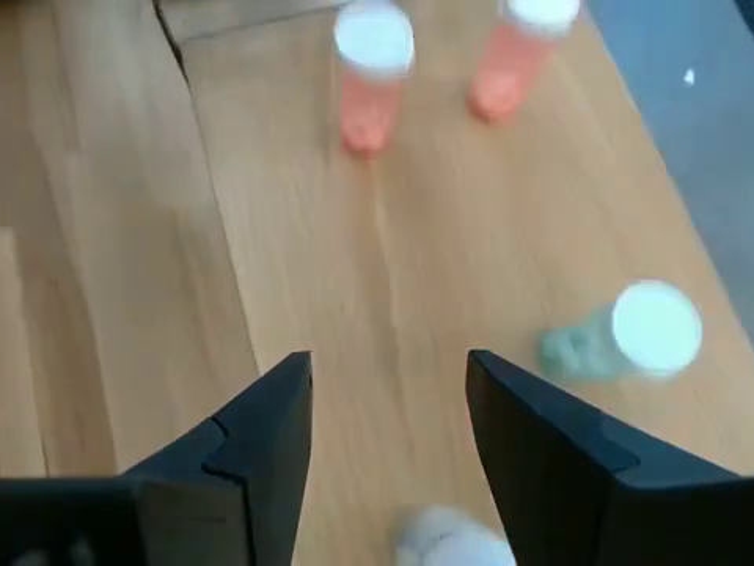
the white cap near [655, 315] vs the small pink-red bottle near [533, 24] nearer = the white cap
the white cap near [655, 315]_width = 26 millimeters
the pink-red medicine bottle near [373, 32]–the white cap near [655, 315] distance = 125 millimeters
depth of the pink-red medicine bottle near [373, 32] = 169 millimeters
